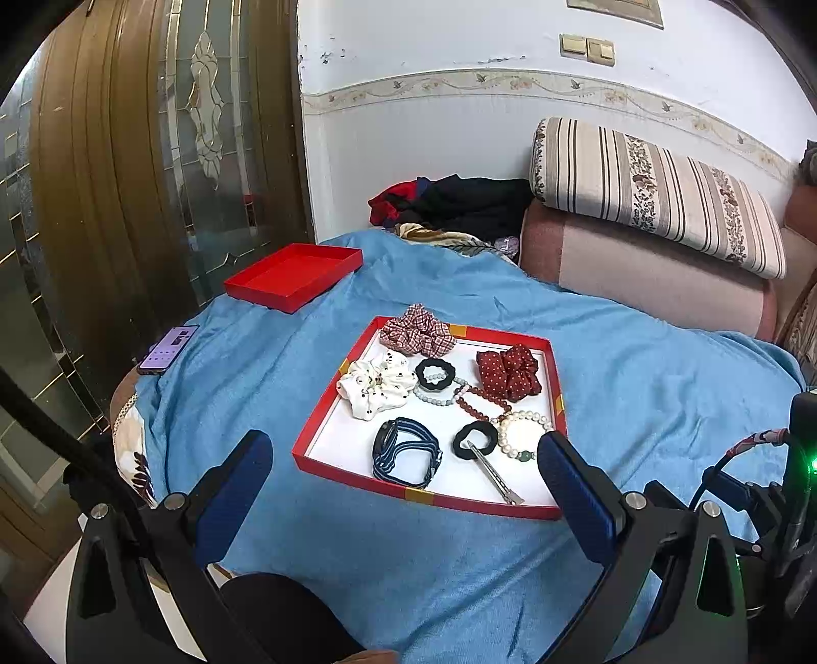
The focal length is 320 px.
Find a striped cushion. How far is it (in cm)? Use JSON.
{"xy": [585, 169], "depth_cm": 52.9}
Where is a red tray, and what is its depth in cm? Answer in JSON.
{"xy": [293, 275], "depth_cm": 66.1}
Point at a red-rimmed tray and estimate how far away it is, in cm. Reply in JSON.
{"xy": [333, 446], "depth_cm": 30.8}
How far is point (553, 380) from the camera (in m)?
0.37
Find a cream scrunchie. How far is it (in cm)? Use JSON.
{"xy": [376, 386], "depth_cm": 34.3}
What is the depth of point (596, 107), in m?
0.58
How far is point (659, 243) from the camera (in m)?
0.52
